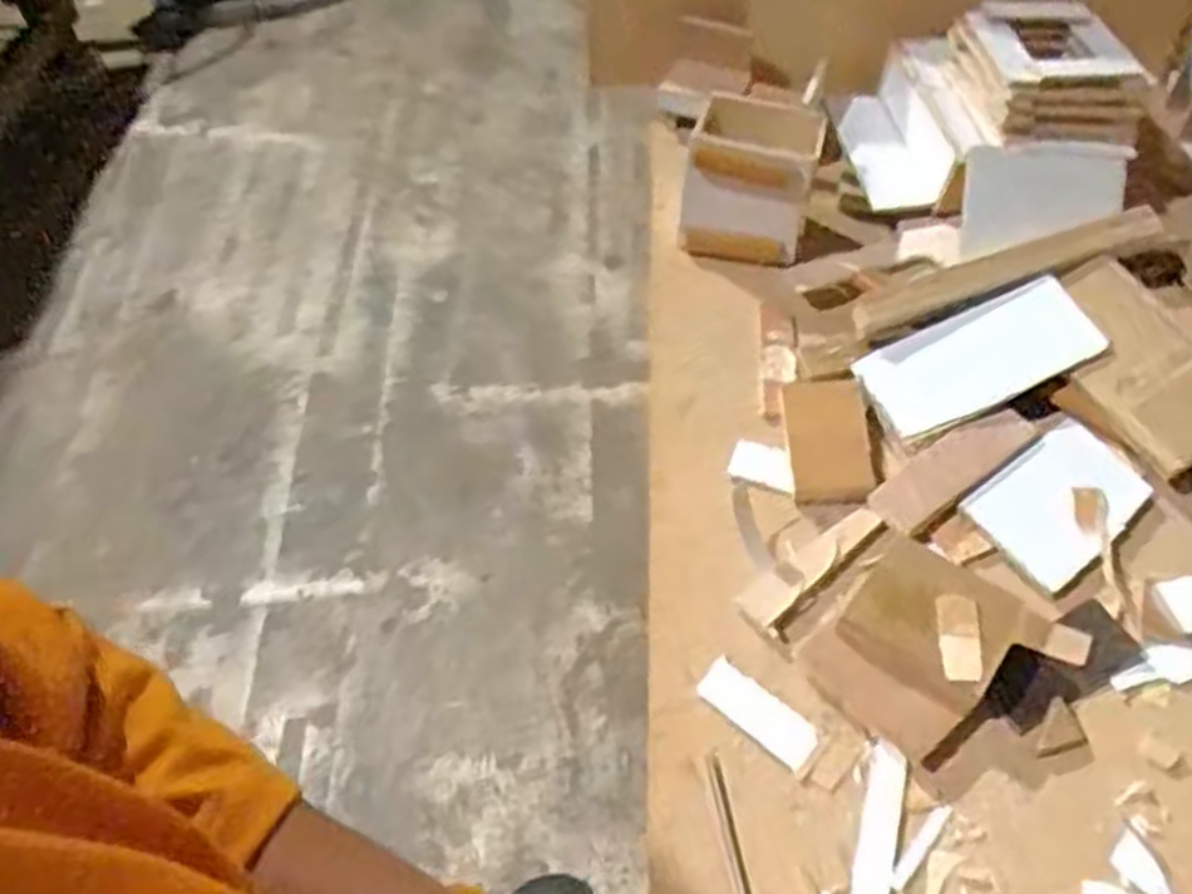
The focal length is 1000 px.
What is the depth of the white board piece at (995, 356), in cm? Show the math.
Endpoints: (875, 407), (1085, 314)
True size ≈ 13.6 cm
Size in the image = √((1085 - 875)² + (407 - 314)²) = 230 px
Distance from the camera = focal length · true size / size in the image = 1000 · 13.6 / 230 = 59.1 cm
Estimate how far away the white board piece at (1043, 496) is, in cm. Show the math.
Endpoints: (1007, 556), (1115, 449)
True size ≈ 8.5 cm
Size in the image = √((1115 - 1007)² + (556 - 449)²) = 152 px
Distance from the camera = focal length · true size / size in the image = 1000 · 8.5 / 152 = 55.9 cm
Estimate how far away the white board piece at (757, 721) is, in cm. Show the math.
Endpoints: (706, 673), (813, 756)
True size ≈ 6.8 cm
Size in the image = √((813 - 706)² + (756 - 673)²) = 135 px
Distance from the camera = focal length · true size / size in the image = 1000 · 6.8 / 135 = 50.4 cm
